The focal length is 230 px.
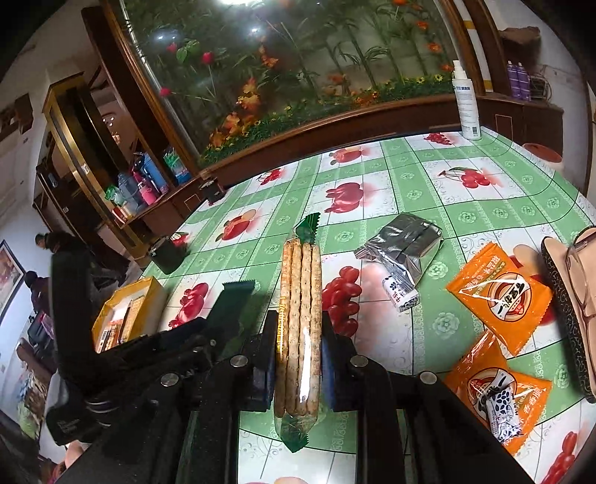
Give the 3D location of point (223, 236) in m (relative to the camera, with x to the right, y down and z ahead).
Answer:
(-0.134, -0.037, 0.417)

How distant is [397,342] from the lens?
6.12 inches

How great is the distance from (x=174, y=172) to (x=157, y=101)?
0.548m

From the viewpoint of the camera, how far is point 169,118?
3.728 ft

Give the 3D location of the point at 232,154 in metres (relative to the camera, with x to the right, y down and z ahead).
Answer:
(-0.372, -0.619, 1.257)

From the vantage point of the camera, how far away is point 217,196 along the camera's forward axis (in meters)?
0.608

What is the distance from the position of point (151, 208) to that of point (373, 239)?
1.654 meters

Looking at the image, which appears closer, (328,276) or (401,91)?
(328,276)

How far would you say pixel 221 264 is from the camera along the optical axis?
0.346 meters

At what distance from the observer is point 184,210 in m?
1.449

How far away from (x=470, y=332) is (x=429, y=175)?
10.19 inches

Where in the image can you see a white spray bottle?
[465, 104]

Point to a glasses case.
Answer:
(558, 298)

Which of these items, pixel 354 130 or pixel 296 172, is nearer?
pixel 296 172

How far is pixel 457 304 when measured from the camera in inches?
5.96

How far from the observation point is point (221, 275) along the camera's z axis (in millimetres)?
325

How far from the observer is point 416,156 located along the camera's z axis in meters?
0.349

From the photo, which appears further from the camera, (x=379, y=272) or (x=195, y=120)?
(x=195, y=120)

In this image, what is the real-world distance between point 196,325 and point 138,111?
175.6 centimetres

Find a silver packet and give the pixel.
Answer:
(403, 244)
